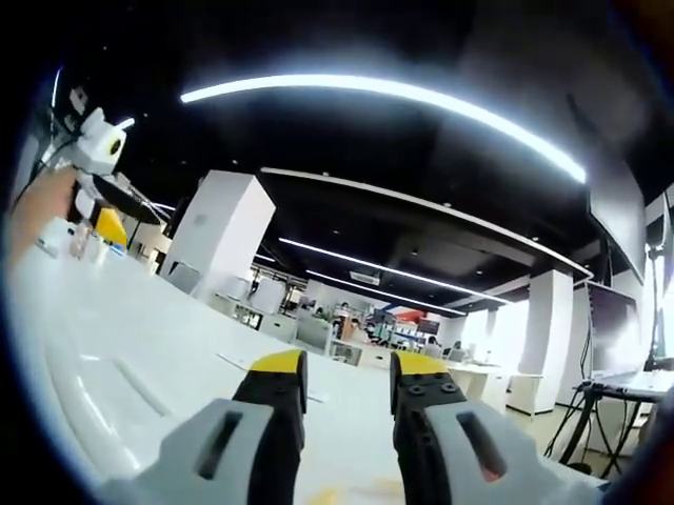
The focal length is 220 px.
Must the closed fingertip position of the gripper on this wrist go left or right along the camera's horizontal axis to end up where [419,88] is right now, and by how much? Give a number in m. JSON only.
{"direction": "right", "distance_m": 0.538}

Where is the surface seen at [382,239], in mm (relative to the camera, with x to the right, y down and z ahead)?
(661, -323, 4363)

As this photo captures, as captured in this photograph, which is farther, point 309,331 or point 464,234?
point 464,234

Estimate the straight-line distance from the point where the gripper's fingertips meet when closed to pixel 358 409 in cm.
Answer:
37.4

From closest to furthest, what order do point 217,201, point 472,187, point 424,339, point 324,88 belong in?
point 324,88 < point 472,187 < point 217,201 < point 424,339

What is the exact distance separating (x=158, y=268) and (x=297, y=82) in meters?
3.635

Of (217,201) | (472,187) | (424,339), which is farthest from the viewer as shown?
(424,339)

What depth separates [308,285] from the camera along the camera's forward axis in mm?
5245

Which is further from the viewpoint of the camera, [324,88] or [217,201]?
[217,201]

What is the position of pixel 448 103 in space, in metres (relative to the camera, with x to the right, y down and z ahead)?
(0.786, -1.212, 1.340)

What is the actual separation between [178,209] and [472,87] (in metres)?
4.713

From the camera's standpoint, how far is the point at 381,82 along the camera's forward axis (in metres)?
1.361

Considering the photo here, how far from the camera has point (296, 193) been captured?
3.730 m

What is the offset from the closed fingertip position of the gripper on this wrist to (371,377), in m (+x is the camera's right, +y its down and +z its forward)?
(0.073, 0.413, 0.640)

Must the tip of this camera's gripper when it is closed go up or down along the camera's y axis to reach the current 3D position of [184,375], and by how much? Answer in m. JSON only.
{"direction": "down", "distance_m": 0.132}

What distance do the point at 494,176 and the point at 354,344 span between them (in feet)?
8.921

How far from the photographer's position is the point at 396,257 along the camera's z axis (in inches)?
189.79

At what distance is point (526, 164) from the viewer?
6.167 feet

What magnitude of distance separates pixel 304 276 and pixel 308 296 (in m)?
0.483

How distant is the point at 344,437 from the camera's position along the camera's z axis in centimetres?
25.2

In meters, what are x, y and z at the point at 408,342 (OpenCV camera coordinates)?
(1.330, 1.963, 4.661)

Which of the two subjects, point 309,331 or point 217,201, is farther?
point 217,201

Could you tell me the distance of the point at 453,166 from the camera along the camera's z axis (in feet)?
7.946

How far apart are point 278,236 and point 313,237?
37.96 inches

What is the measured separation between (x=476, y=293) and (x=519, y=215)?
114.45 inches

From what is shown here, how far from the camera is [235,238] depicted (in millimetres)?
3194

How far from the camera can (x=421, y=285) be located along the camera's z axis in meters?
5.194
